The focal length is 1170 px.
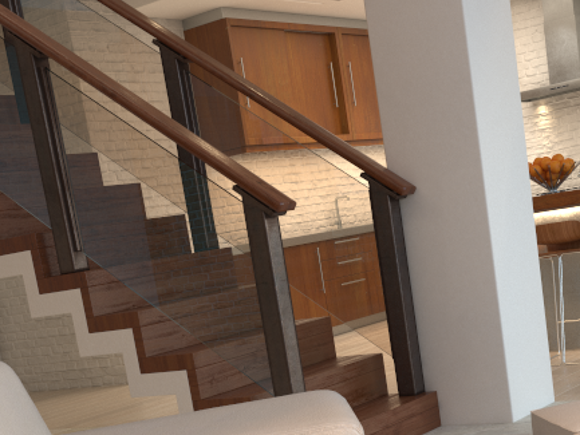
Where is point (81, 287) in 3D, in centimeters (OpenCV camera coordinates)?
(-87, 29, 494)

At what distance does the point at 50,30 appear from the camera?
244 inches

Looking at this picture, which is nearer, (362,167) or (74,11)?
(362,167)

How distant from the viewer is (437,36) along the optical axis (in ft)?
16.5

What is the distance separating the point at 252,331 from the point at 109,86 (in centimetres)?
110

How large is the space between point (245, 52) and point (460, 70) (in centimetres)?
550

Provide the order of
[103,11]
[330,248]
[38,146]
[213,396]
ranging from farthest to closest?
[103,11] > [330,248] > [38,146] > [213,396]

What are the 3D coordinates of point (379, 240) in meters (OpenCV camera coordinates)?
(0.39, 0.10, 5.15)

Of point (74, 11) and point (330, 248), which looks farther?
point (74, 11)

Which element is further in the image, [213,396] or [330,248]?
[330,248]

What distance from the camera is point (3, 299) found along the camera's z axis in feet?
33.0

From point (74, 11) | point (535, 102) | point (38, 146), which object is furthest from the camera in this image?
point (535, 102)

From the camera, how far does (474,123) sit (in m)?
4.97

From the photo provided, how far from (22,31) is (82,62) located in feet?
0.97

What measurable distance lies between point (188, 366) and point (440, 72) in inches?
62.3

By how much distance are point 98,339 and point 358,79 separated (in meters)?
7.20

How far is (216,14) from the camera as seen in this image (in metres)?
10.2

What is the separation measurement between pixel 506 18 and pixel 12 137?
215 centimetres

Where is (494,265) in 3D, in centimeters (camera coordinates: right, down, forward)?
(85, 20, 495)

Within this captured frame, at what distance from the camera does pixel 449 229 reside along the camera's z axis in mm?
5060

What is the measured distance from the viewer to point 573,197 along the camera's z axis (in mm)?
6517

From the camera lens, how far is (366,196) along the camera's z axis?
205 inches

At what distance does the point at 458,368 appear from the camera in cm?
507
